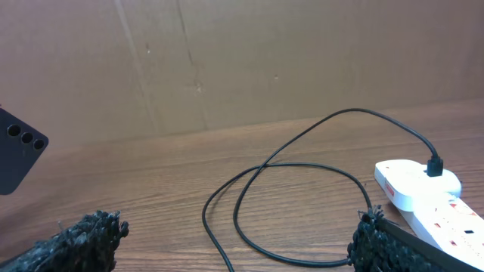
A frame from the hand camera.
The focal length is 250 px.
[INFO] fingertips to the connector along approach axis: 0.16m.
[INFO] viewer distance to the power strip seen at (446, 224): 0.26m.
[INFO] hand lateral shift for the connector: 0.21m to the right.
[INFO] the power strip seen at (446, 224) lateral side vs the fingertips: Right.
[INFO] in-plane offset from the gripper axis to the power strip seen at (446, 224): 0.22m to the right; 0.12m down.
